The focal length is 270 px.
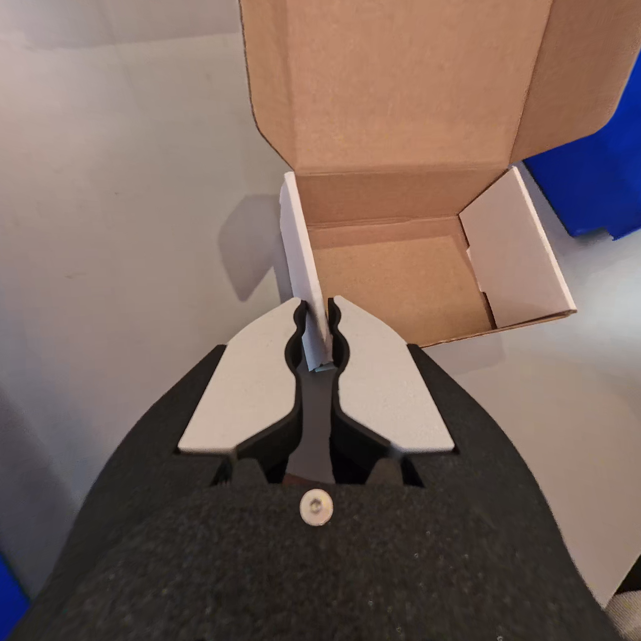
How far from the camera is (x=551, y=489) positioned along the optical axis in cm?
18.3

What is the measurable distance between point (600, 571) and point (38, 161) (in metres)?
0.45

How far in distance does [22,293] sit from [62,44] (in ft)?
0.64

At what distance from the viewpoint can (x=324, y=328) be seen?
0.13 metres

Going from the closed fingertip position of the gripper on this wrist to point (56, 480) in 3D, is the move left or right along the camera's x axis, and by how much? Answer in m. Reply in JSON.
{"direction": "left", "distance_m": 0.128}

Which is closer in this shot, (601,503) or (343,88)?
(343,88)

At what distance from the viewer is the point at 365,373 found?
0.271ft

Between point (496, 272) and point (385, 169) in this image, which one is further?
point (496, 272)

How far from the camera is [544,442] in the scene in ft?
0.63

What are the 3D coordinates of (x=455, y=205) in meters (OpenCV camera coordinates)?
(0.104, -0.088, 0.207)

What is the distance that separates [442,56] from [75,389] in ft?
0.84

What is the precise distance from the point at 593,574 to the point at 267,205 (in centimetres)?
32.9

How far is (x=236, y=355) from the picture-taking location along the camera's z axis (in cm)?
8.9

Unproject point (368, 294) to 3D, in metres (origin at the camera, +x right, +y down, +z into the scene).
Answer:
(0.034, -0.018, 0.191)

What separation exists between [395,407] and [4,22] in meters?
0.36

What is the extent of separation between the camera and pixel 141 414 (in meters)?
0.15

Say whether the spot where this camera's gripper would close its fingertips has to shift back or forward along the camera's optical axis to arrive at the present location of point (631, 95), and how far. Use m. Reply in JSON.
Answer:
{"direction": "forward", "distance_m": 0.044}

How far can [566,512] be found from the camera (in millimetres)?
181

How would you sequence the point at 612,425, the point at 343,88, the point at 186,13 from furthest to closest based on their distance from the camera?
the point at 186,13, the point at 612,425, the point at 343,88

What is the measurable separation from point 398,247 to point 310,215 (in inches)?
2.86

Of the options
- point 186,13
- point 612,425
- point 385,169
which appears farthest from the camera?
point 186,13

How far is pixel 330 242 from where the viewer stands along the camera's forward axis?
0.20 m

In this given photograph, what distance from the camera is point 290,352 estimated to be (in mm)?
94

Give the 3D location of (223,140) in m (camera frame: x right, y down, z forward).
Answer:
(-0.074, -0.137, 0.204)

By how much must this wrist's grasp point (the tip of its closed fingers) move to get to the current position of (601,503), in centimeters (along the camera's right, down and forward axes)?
(19.8, 13.8, 4.5)

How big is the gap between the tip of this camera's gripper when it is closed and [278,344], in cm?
5.4

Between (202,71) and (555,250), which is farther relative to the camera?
(555,250)
